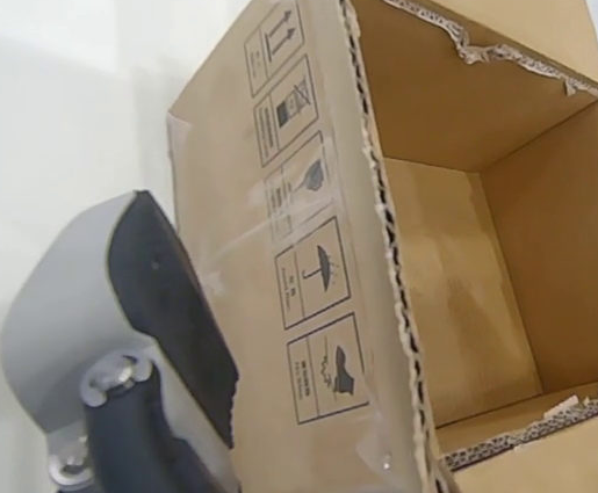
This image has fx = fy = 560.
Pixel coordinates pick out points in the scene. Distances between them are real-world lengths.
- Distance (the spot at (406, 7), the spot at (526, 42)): 11 centimetres
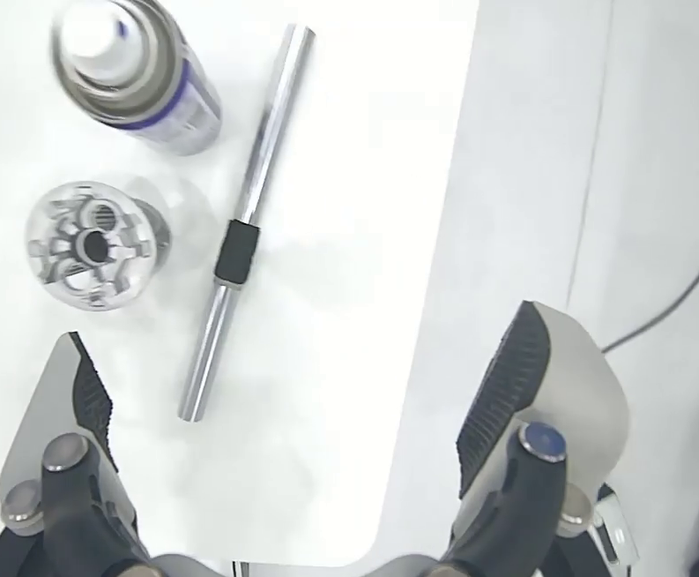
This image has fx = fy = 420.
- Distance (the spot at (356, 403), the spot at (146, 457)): 14 centimetres
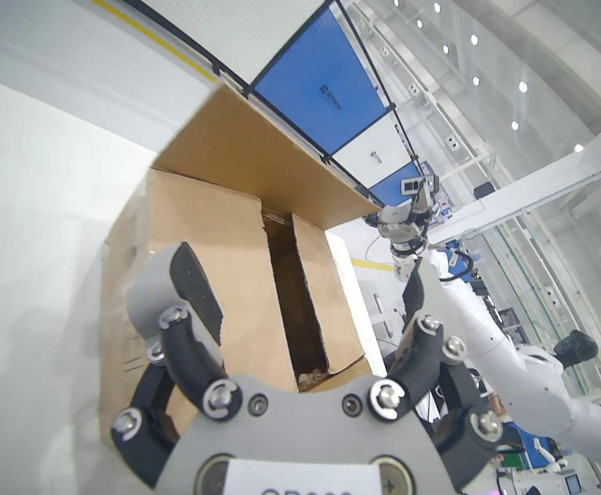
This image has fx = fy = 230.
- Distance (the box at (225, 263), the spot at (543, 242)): 721 centimetres
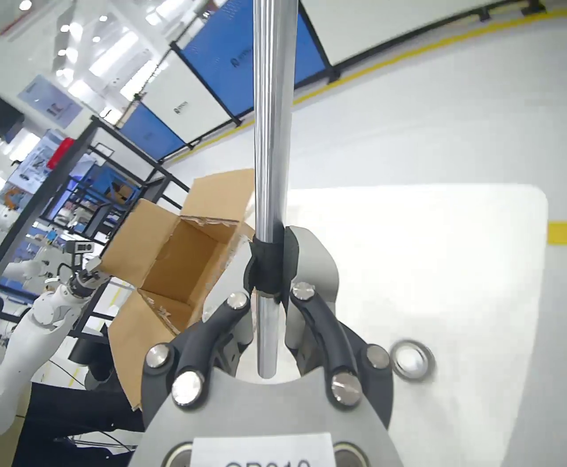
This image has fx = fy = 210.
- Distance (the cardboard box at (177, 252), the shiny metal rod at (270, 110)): 63 centimetres
